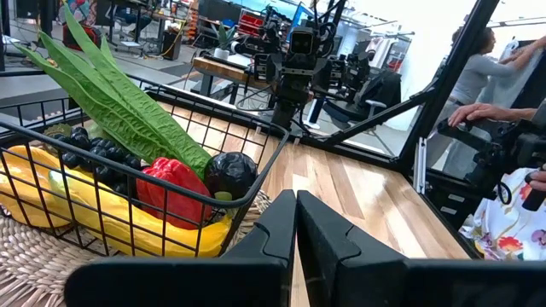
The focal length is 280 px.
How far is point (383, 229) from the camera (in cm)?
46.9
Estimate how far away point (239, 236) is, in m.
0.343
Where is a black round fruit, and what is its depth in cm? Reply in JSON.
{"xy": [229, 175], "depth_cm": 30.2}
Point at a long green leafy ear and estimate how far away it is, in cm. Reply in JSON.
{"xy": [128, 111], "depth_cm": 32.6}
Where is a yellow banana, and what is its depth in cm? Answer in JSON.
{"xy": [107, 217], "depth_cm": 25.1}
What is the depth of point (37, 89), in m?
2.772
